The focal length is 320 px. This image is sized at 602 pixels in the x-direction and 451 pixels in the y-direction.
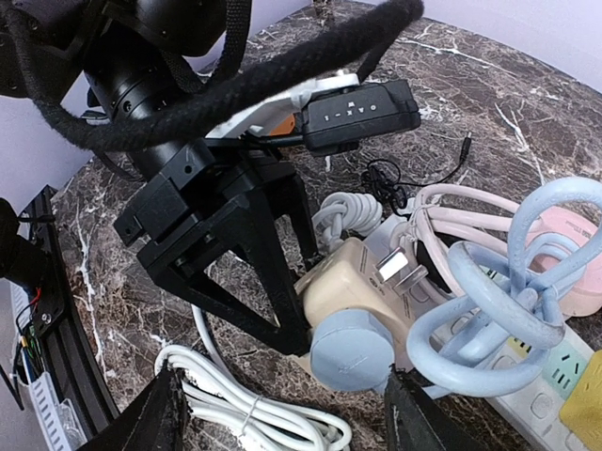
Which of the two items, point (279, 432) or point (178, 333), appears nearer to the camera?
point (279, 432)

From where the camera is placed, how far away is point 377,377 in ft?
0.416

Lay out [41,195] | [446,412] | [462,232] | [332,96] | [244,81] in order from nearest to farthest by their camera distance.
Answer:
[244,81]
[332,96]
[462,232]
[446,412]
[41,195]

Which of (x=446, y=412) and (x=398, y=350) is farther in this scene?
(x=446, y=412)

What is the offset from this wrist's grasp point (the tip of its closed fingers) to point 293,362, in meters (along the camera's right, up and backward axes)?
(0.000, -0.055, -0.145)

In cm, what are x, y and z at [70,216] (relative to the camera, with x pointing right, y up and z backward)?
(-34.1, 1.5, -41.5)

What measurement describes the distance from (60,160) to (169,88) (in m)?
0.506

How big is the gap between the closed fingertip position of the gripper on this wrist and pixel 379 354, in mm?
46

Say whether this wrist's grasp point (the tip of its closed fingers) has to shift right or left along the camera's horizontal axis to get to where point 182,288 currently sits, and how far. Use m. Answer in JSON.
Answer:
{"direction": "left", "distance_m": 0.051}

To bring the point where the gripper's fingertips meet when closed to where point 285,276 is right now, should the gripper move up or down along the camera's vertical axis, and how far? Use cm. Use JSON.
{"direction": "up", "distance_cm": 3.0}

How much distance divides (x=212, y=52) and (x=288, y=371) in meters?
0.548

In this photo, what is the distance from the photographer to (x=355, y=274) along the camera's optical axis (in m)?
0.139

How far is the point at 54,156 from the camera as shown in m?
0.477

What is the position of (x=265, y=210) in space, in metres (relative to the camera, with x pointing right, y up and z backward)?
(-0.011, 0.006, -0.134)

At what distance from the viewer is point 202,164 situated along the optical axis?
117mm

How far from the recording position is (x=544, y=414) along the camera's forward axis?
16.2 cm

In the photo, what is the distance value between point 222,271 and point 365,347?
0.200m

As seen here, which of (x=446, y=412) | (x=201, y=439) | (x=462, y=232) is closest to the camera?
(x=462, y=232)

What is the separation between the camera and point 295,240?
296mm

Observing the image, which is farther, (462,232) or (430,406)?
(462,232)

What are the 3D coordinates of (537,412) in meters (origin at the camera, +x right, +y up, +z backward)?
(0.184, -0.140, -0.165)

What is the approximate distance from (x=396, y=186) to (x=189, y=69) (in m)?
0.219

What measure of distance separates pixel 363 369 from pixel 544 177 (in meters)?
0.286

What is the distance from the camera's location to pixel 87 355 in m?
0.284

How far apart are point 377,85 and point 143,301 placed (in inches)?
11.55

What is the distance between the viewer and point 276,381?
9.20 inches

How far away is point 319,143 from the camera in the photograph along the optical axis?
0.137 meters
